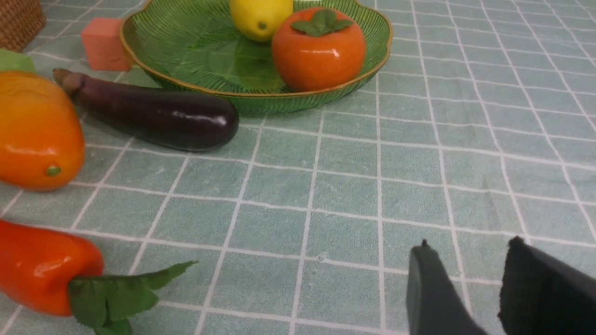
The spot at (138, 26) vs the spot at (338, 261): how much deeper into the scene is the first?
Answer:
About 14.5 centimeters.
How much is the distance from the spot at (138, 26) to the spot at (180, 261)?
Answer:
Best guess: 25.7 centimeters.
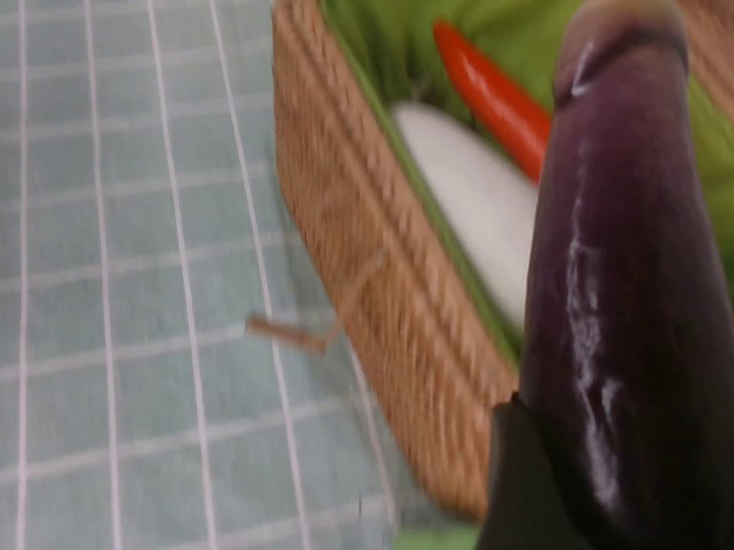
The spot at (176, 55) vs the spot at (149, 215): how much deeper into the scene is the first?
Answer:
About 6.3 centimeters.
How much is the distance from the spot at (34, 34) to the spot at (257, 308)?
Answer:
Best guess: 24.7 centimeters.
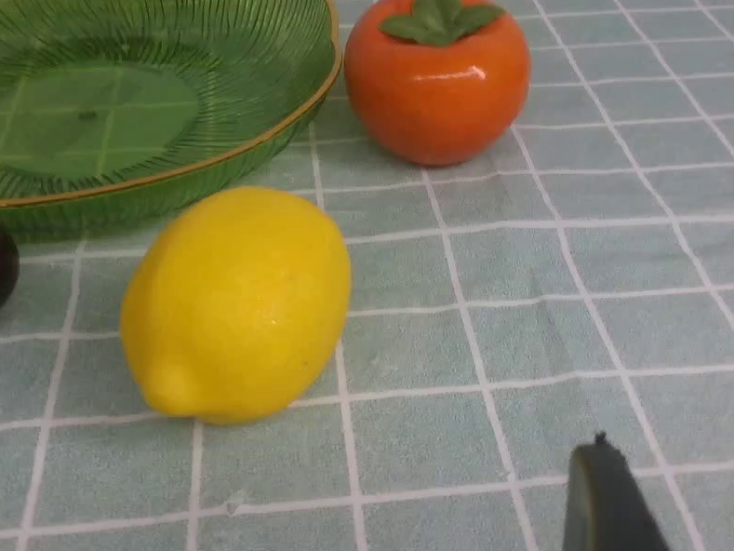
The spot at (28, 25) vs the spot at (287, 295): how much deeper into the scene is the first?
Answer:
About 22.3 centimeters.
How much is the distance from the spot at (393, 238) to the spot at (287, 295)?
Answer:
Best guess: 10.7 centimeters.
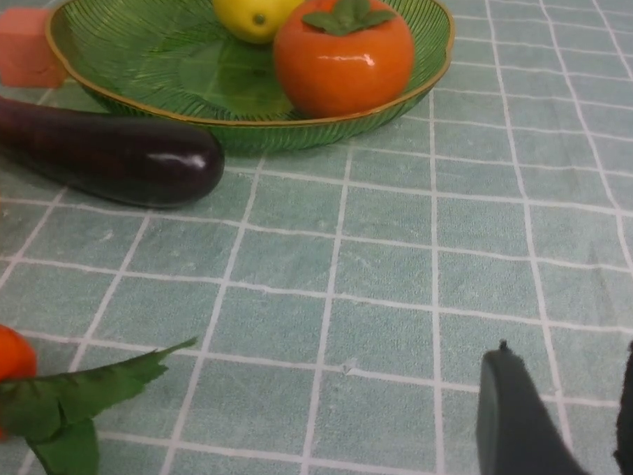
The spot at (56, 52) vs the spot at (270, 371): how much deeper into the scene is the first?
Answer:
About 10.5 centimeters.
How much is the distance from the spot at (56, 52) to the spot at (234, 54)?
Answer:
Best guess: 12.7 centimeters.
